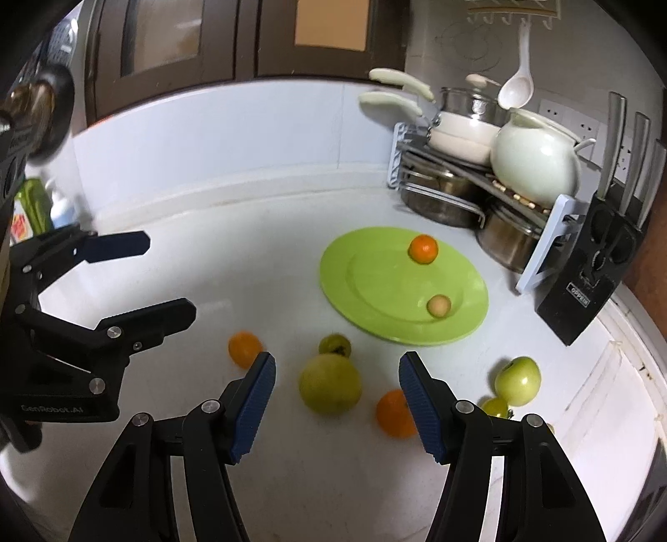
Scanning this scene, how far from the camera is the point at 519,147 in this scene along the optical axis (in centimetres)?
24.5

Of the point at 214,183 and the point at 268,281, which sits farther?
the point at 214,183

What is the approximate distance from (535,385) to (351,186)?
0.526 meters

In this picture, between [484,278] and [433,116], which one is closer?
[484,278]

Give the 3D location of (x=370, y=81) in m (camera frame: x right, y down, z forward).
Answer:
(0.078, -0.485, 0.460)

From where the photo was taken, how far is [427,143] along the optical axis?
442 millimetres

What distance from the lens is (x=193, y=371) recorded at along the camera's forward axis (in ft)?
0.689

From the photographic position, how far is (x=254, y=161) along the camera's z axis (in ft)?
1.508

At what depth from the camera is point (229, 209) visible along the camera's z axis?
46.0 centimetres

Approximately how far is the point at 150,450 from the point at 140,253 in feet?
0.502

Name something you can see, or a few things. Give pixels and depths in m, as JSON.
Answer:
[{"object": "pot rack", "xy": [538, 267], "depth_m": 0.276}, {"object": "small tan fruit", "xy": [439, 307], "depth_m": 0.264}, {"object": "smaller green fruit", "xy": [496, 407], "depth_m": 0.176}, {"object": "green plate", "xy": [375, 329], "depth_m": 0.245}, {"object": "small green fruit", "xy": [334, 345], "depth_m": 0.221}, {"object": "large yellow-green fruit", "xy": [329, 384], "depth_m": 0.172}]

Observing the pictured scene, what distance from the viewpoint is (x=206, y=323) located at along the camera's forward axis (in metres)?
0.255

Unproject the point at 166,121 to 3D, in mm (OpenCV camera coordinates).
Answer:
(-324, -312, 329)

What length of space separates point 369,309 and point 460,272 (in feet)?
0.517

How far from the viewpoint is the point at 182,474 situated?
13.5cm

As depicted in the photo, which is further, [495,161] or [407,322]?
[495,161]

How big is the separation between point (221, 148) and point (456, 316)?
49.6cm

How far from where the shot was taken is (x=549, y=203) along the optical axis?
0.839ft
